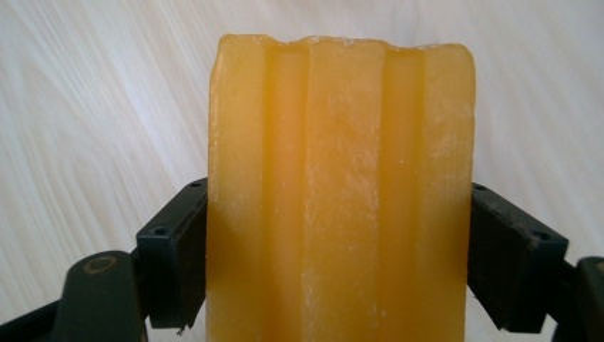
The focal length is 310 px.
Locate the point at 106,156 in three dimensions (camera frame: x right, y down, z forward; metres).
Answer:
(-0.097, -0.007, 0.153)

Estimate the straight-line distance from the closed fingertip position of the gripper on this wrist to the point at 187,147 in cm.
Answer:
8.0

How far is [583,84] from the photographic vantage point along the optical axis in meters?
0.165

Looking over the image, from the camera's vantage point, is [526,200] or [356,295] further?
[526,200]

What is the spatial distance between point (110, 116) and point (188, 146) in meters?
0.042

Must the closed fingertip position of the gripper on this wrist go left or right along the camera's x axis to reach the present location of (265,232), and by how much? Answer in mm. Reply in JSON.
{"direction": "left", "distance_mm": 18}

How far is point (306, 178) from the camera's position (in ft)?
0.244

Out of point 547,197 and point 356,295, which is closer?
point 356,295

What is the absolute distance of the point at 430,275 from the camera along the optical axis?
0.075m

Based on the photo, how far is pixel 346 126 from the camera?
2.90 inches

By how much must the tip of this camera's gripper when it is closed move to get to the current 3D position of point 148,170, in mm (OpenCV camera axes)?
(-85, -7, 41)

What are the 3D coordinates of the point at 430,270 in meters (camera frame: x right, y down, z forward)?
(0.032, 0.024, 0.075)

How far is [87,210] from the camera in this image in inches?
5.96

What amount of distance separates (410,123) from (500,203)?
0.099 ft

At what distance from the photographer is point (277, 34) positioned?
159mm

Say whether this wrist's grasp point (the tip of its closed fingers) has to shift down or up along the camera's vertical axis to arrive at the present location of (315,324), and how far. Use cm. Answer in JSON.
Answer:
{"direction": "down", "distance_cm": 3.1}

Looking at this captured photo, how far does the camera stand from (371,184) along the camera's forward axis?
0.075 metres

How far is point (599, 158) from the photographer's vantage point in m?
0.165

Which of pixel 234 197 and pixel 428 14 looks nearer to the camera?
pixel 234 197

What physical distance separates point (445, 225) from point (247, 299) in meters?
0.052

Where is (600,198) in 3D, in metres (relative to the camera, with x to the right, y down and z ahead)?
(0.159, 0.015, 0.164)

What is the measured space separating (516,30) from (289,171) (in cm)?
16.6

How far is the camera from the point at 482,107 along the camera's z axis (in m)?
0.163

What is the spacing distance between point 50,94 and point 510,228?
197 millimetres

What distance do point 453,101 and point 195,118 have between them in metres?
0.121
